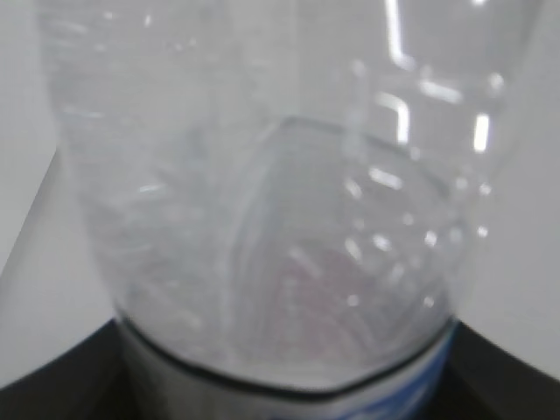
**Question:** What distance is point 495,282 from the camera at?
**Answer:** 19.0 centimetres

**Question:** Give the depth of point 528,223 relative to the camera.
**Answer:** 19.8 centimetres

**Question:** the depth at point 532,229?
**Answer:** 19.6 centimetres

